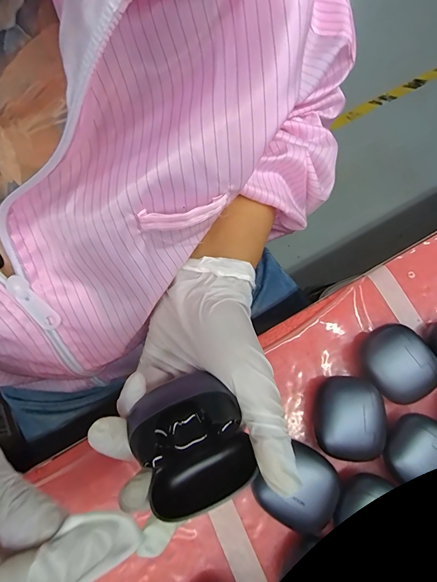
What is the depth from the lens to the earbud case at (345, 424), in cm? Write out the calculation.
Edges: (349, 376), (349, 461)
Actual size across the line of sight ≈ 6.2 cm
Apparent size = 461 - 376 = 85 px
Focal length ≈ 330 px
Depth = focal length · actual size / apparent size = 330 · 6.2 / 85 = 24.1 cm
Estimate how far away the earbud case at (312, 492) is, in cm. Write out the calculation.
Edges: (258, 473), (317, 533)
Actual size across the line of sight ≈ 5.9 cm
Apparent size = √((317 - 258)² + (533 - 473)²) = 84 px
Depth = focal length · actual size / apparent size = 330 · 5.9 / 84 = 23.2 cm
